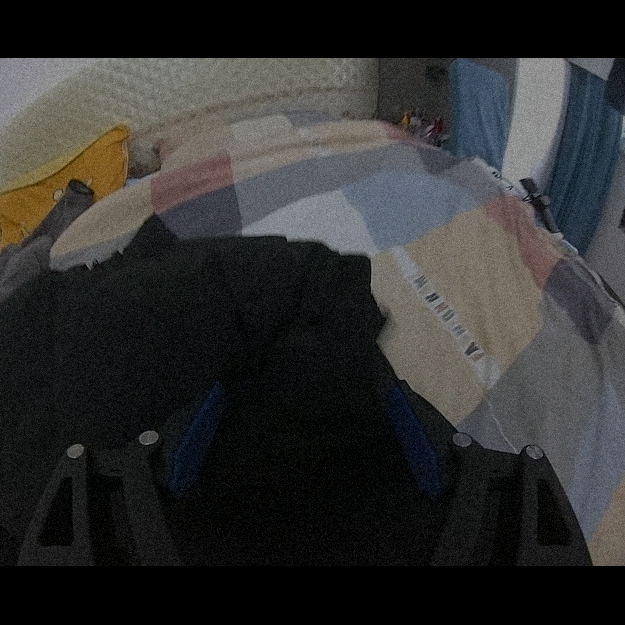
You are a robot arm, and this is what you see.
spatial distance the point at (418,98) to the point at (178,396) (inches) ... 55.5
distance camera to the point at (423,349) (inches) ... 10.5
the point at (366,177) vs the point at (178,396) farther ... point at (366,177)
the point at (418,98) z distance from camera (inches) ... 36.1
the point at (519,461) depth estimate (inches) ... 2.2
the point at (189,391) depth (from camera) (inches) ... 5.0
